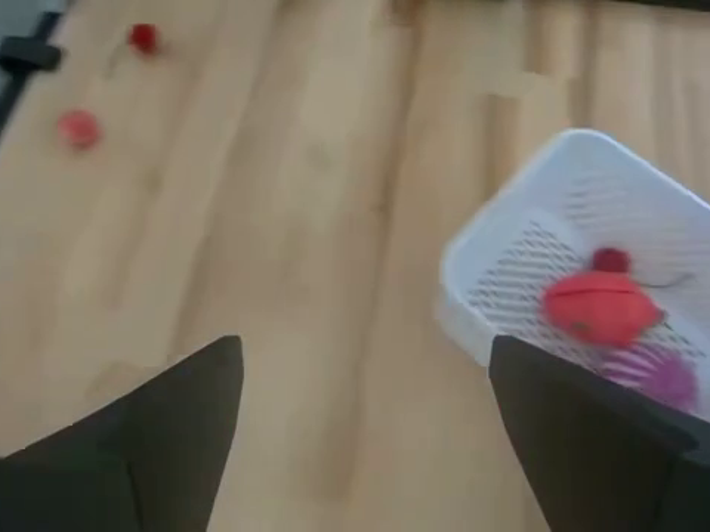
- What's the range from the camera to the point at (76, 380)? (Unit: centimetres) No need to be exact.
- Depth: 32 cm.
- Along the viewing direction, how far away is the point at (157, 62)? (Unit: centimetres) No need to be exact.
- 42 cm.
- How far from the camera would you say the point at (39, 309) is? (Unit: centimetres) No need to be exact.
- About 33 cm.
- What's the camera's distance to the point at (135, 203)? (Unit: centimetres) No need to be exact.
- Roughly 37 cm from the viewpoint.
